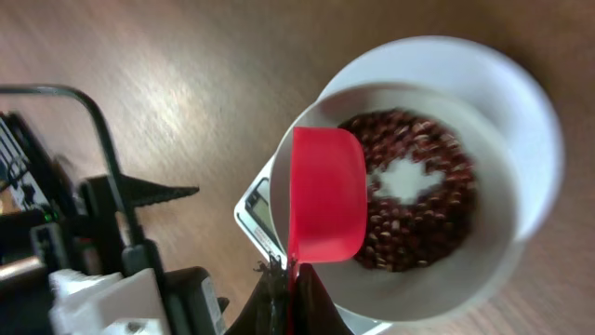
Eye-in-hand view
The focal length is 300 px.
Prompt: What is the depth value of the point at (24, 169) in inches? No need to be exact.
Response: Roughly 17 inches.

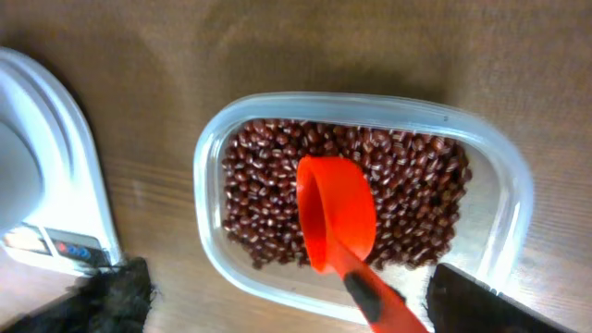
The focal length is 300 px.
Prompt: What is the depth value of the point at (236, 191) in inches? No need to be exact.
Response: Roughly 7 inches.

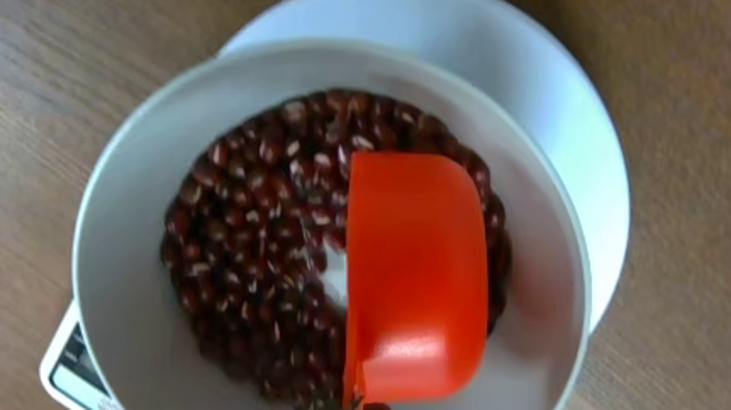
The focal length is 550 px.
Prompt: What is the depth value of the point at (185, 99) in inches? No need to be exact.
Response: Roughly 5 inches.

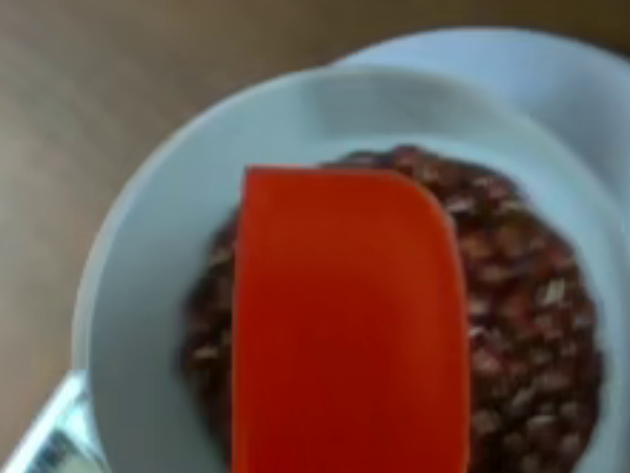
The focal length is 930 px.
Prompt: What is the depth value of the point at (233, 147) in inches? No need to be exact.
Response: Roughly 8 inches.

